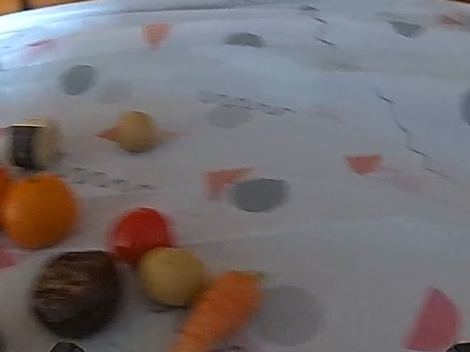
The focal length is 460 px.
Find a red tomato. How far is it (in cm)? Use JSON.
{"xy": [141, 232], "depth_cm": 20.4}
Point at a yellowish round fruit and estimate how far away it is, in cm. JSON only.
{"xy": [171, 277], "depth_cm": 18.8}
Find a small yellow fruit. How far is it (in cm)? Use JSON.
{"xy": [133, 131], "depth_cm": 27.3}
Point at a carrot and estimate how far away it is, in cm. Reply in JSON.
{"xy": [211, 328], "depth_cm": 17.4}
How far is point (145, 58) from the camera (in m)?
0.346
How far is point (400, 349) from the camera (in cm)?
17.9
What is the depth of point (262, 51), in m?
0.342
